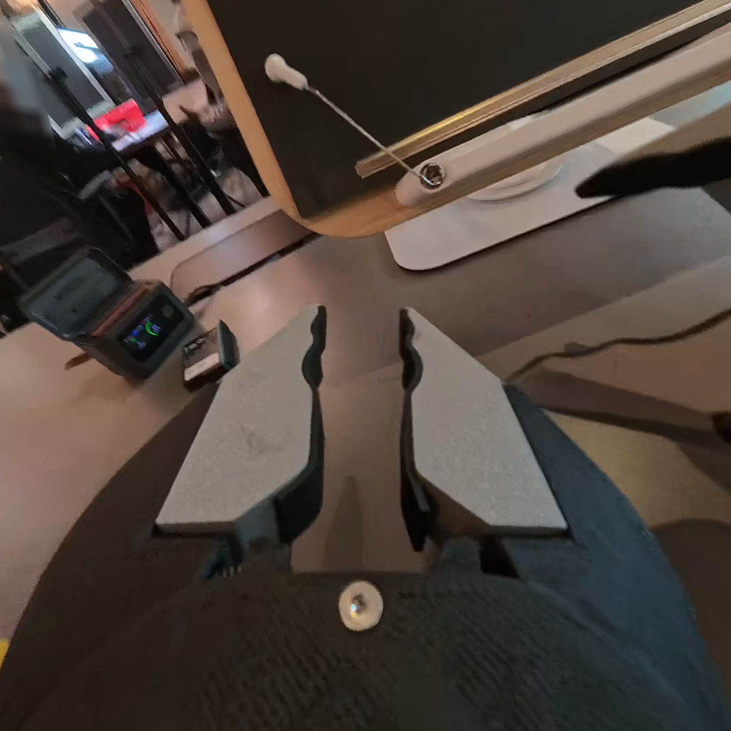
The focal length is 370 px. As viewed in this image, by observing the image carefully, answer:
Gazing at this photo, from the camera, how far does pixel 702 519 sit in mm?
136

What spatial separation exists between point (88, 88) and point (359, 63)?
1790 mm

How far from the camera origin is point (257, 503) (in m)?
0.068

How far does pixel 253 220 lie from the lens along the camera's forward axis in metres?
0.456

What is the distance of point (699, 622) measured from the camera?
12.2 centimetres

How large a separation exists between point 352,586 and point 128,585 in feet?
0.110

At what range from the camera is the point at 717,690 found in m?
0.048

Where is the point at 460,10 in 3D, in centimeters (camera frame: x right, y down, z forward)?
(4.3, -16.3, 16.2)

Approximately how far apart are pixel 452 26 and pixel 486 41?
0.017 metres

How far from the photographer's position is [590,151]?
290 mm

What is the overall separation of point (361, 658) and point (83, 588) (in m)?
0.042

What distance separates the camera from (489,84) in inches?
6.69

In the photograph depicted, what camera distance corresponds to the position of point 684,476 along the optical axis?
14.5cm

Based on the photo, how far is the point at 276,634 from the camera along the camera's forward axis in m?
0.049

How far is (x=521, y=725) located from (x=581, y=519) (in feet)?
0.109

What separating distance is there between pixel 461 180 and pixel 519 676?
176 mm

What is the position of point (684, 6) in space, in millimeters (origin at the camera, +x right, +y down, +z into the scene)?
(144, -163, 160)

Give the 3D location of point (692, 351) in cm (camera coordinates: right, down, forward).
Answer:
(7.7, -0.4, 8.8)
